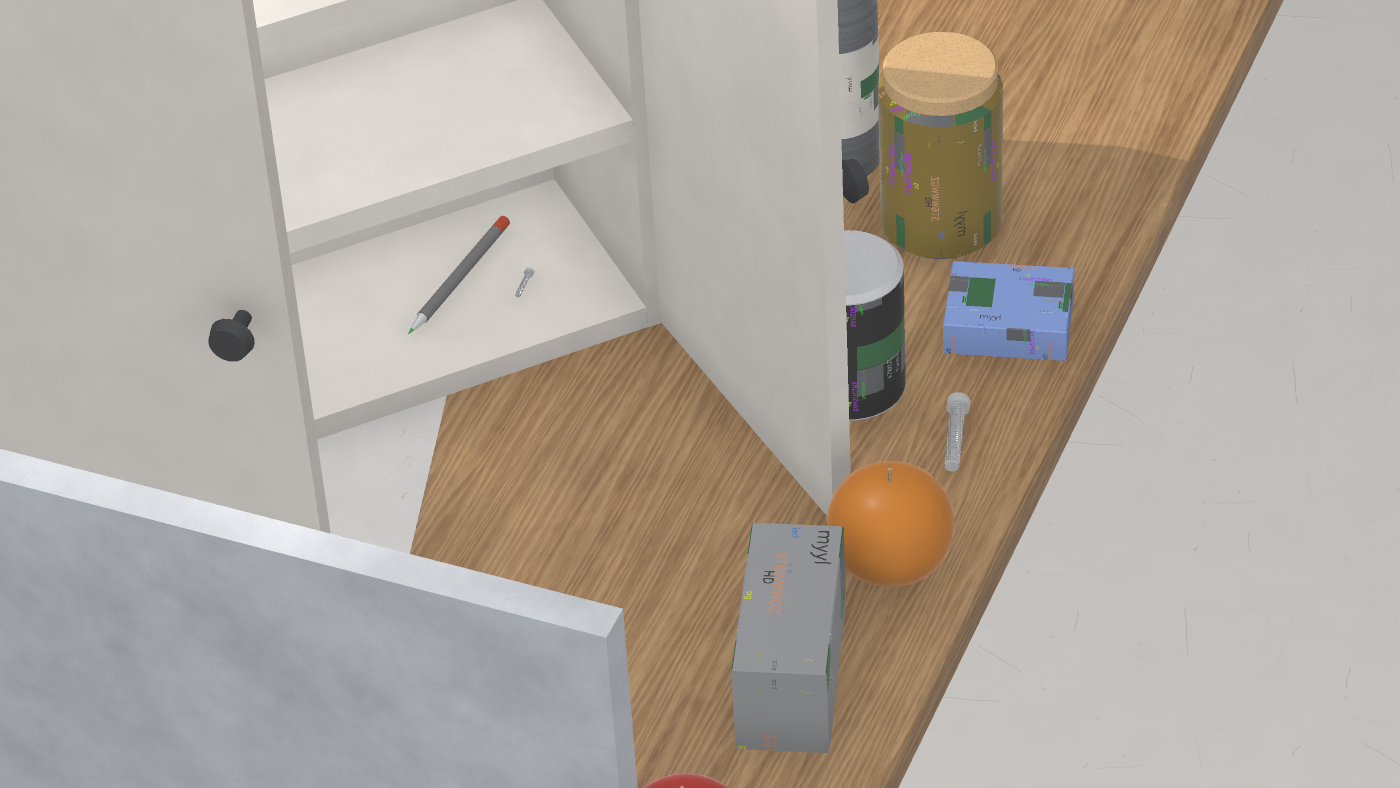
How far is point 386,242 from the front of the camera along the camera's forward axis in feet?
9.39

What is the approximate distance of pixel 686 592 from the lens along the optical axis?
2619 millimetres

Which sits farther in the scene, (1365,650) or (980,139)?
(1365,650)

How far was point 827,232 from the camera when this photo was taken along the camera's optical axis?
2.49m

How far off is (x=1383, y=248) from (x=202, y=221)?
1.71 m

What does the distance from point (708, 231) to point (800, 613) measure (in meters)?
0.29

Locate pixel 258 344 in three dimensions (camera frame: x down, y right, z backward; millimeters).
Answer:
(-30, -264, -2462)

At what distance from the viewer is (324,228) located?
8.635 ft

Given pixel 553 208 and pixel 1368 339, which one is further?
pixel 1368 339

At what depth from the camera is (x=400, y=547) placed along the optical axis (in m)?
2.66

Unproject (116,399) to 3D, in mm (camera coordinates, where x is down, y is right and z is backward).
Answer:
(3, -359, -2530)

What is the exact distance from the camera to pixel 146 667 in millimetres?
2049

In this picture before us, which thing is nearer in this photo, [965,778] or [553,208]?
[553,208]

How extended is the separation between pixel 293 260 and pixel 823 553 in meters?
0.51

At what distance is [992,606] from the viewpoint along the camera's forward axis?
351.4 centimetres

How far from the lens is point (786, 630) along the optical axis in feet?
8.18

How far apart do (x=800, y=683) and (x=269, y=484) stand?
355 mm
